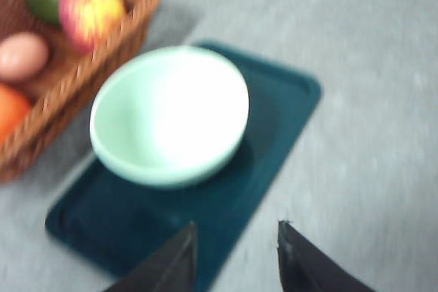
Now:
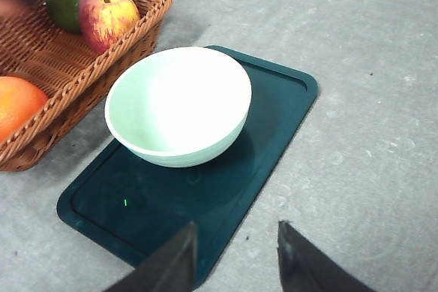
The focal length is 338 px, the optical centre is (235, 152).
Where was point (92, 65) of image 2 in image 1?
[75, 71]
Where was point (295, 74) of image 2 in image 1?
[297, 73]
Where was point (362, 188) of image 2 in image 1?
[367, 201]
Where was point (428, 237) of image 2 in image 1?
[436, 256]
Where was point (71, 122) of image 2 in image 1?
[58, 128]
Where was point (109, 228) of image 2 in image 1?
[100, 246]
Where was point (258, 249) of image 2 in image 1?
[257, 269]
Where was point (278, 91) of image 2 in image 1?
[278, 91]
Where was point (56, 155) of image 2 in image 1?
[43, 163]
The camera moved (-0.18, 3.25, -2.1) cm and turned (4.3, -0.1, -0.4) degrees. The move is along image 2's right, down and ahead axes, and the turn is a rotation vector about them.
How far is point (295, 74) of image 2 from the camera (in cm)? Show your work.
Same point in image 1: (297, 73)
Lens distortion: small
Without the rotation = (297, 73) rotated by (-4.3, 0.1, 0.4) degrees = (297, 100)
Parallax in y = 100 - 74 = 26 px
Pixels from centre = 100 - 152 = -52 px
Depth = (focal length · move down - pixels from centre · move ahead) / parallax = (338 · 3.25 - (-52) · (-2.1)) / 26 = (1098.5 - 109.2) / 26 = 989.3 / 26 = 38.0 cm
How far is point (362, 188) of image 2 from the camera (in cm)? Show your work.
Same point in image 1: (367, 201)
Lens distortion: small
Without the rotation = (367, 201) rotated by (-4.3, 0.1, 0.4) degrees = (369, 228)
Parallax in y = 228 - 188 = 40 px
Pixels from centre = 228 - 152 = 76 px
Depth = (focal length · move down - pixels from centre · move ahead) / parallax = (338 · 3.25 - 76 · (-2.1)) / 40 = (1098.5 - (-159.6)) / 40 = 1258.1 / 40 = 31.5 cm
